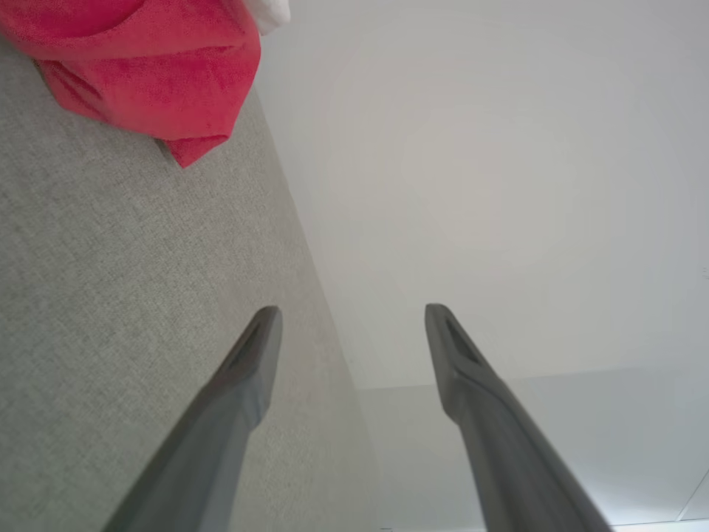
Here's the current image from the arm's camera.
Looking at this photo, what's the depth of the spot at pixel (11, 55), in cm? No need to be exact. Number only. 13
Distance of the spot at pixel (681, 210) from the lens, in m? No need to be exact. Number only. 0.42
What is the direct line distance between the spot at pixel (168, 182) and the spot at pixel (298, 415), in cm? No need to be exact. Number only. 22
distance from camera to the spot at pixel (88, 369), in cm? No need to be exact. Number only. 14
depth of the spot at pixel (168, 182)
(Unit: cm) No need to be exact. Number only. 20
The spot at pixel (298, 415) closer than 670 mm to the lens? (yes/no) yes
